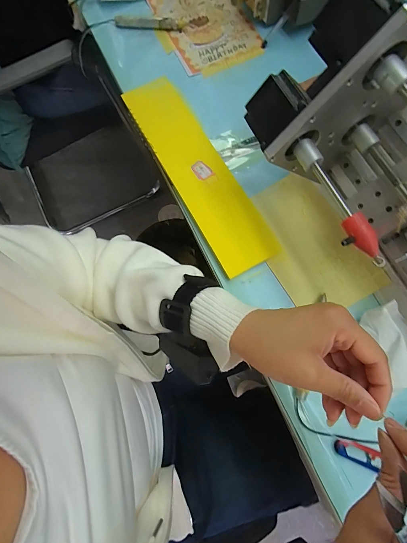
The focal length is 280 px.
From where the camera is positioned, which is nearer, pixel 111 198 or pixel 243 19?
pixel 243 19

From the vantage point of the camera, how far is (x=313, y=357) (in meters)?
0.200

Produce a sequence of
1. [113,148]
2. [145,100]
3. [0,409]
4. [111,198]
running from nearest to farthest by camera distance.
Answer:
[0,409]
[145,100]
[113,148]
[111,198]

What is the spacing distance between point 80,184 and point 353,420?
1386 millimetres

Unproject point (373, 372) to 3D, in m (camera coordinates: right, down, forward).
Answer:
(0.125, 0.074, 0.201)

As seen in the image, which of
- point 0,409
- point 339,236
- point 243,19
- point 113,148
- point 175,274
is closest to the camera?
point 0,409

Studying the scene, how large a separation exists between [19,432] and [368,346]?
249 mm

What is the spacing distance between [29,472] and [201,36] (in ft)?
2.145

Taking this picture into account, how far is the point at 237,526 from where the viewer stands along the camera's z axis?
479mm

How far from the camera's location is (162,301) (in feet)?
0.904

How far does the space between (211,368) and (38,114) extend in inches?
34.53

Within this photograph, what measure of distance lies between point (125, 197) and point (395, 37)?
1.293 metres

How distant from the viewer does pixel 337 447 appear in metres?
0.299

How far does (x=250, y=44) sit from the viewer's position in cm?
50.3

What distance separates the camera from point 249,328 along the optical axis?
223mm

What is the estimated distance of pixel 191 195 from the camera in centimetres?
41.5

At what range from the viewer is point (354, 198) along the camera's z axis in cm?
31.7

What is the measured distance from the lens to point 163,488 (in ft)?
1.176

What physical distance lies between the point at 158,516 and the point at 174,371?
0.220 m

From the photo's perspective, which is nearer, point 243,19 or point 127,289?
point 127,289

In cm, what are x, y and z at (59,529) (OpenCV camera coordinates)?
(-10.5, 19.0, 20.7)

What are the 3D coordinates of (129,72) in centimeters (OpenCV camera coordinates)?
(-13.8, -37.2, 54.6)

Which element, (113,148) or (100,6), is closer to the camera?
(100,6)
